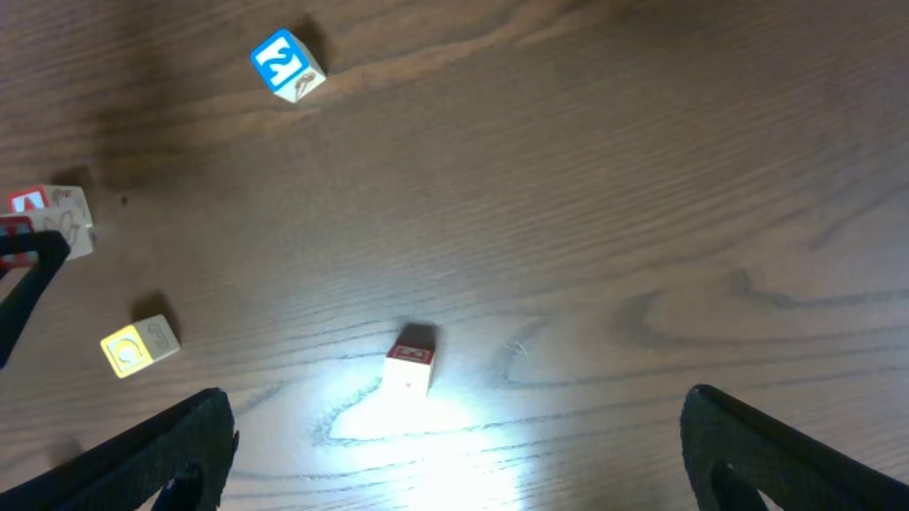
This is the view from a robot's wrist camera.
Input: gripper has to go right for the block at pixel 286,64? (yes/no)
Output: No
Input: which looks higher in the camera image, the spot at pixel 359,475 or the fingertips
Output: The fingertips
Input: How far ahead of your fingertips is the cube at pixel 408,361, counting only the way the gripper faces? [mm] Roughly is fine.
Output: 170
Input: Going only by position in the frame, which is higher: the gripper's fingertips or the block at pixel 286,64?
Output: The block at pixel 286,64
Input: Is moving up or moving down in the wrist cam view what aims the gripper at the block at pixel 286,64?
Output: up
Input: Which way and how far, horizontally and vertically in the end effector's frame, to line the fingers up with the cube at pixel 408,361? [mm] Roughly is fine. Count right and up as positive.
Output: -28, -115
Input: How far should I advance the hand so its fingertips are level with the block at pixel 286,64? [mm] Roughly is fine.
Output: 233
